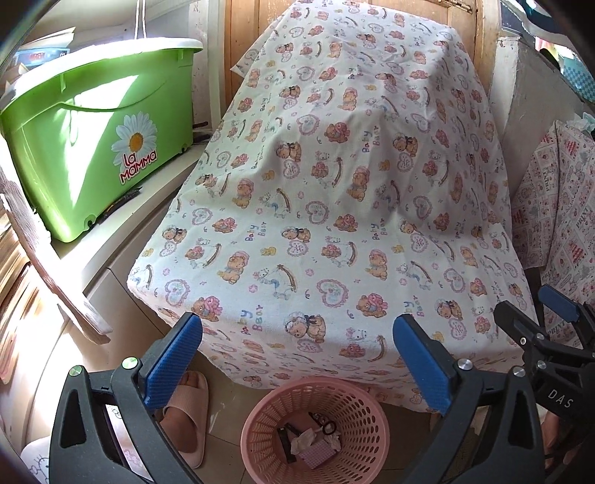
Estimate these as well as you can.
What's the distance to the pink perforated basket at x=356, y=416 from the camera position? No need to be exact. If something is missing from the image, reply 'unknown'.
36 centimeters, roughly.

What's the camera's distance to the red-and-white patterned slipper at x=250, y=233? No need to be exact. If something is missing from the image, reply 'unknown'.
unknown

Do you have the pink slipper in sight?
Yes

